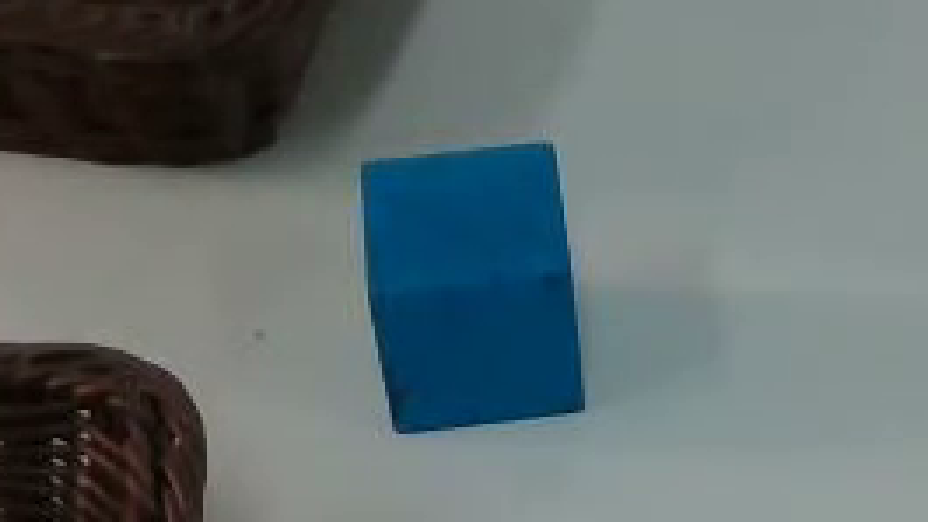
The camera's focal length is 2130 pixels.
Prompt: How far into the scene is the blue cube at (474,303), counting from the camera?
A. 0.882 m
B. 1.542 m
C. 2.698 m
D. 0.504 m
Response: D

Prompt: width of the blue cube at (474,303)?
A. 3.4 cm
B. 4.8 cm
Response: B

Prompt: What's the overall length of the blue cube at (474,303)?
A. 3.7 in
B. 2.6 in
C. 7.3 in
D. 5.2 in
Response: B

